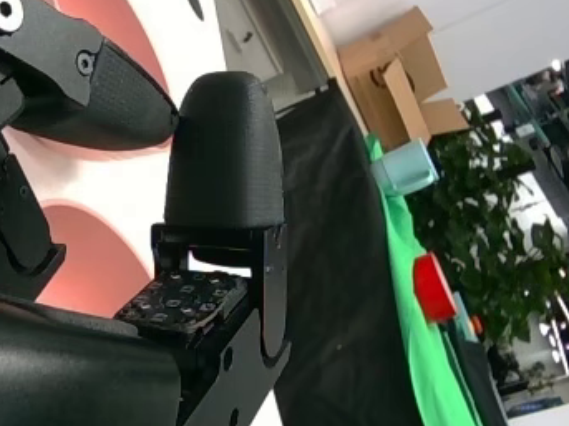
[request] Give me the depth of the surface at (420,42). Use m. Digits only.
[reply] 2.15
[request] Using depth, how far is the surface at (533,285) from the leafy plant at (496,222) (m)? Digits only.
[reply] 0.39
[request] What's the depth to the leafy plant at (496,222) (m)? Digits only.
[reply] 3.82
[request] At what distance from the camera does the surface at (301,22) appear (m)? Digits only.
[reply] 1.87
[request] in the picture how much farther away the surface at (533,285) is than the surface at (427,75)
Use m. Digits only.
[reply] 1.42
